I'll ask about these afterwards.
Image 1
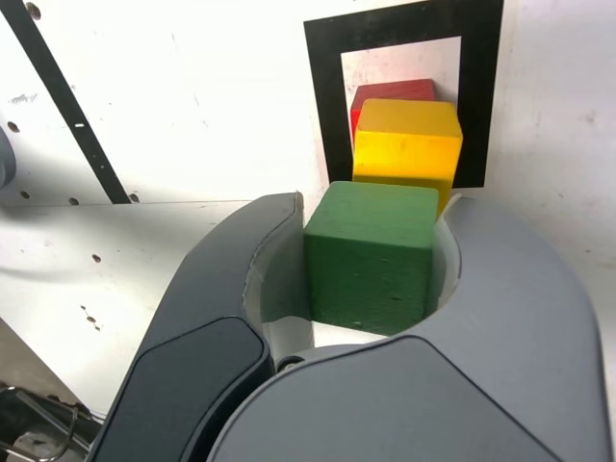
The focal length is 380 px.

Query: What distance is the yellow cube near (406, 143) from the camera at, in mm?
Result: 139
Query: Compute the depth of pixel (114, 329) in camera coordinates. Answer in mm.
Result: 441
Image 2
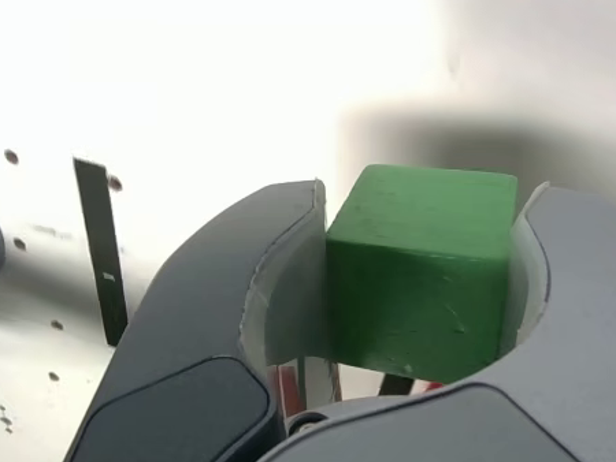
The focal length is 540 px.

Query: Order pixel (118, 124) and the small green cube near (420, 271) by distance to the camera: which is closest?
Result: small green cube near (420, 271)
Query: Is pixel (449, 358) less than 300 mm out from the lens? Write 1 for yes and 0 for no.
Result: 1
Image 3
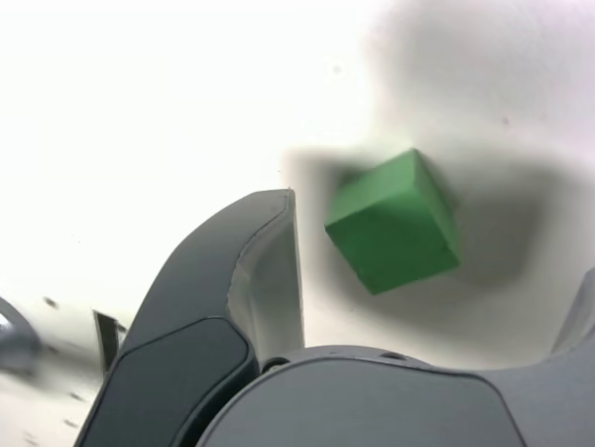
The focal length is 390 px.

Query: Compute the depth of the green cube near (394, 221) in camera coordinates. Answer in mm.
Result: 147
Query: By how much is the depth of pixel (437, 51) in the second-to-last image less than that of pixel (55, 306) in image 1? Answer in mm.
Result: 237
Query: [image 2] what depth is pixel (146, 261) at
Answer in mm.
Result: 319
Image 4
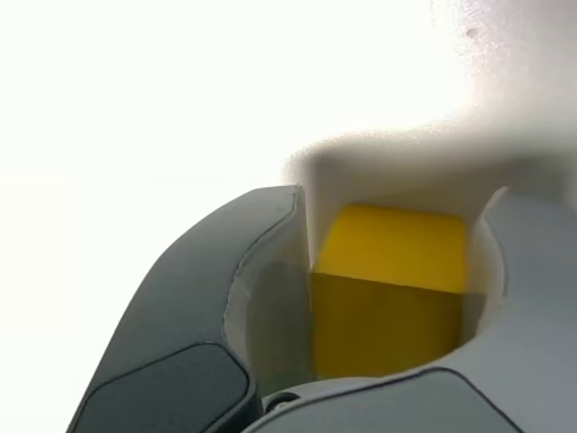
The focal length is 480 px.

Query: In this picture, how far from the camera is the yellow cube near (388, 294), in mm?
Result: 119
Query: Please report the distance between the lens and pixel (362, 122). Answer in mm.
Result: 143
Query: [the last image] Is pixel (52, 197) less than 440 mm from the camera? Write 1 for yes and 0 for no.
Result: 1
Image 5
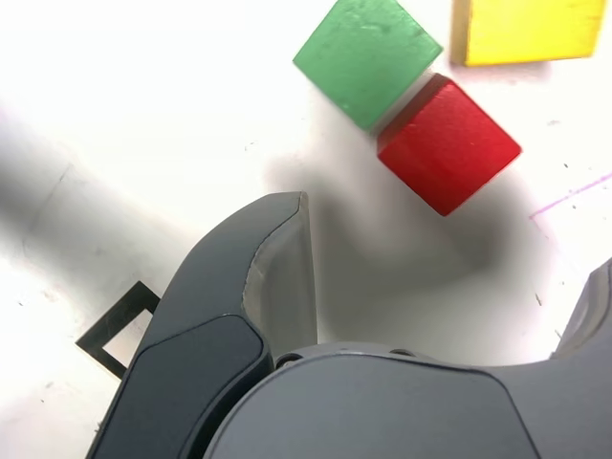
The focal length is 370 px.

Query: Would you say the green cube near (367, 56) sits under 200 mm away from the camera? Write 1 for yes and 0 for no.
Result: 1
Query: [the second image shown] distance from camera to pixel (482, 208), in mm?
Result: 120
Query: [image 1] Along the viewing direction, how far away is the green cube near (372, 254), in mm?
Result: 111
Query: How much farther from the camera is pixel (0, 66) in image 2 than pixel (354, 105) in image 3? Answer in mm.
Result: 102
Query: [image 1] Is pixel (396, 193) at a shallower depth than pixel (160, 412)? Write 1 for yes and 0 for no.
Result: 0
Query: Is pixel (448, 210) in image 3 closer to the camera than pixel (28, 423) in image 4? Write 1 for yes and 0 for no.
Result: 1
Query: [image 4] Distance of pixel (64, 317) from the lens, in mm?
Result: 239
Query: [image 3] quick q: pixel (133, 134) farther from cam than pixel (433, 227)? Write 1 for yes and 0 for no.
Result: 1
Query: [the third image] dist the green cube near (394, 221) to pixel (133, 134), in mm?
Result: 144
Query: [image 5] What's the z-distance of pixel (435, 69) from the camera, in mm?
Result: 170
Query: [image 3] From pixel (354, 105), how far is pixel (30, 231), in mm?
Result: 242
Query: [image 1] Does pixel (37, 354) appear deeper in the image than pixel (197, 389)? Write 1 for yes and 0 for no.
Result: 1
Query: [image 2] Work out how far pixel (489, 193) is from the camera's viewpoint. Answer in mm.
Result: 124
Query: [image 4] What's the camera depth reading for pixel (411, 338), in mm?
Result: 121
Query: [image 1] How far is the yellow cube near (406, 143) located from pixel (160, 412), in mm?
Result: 116
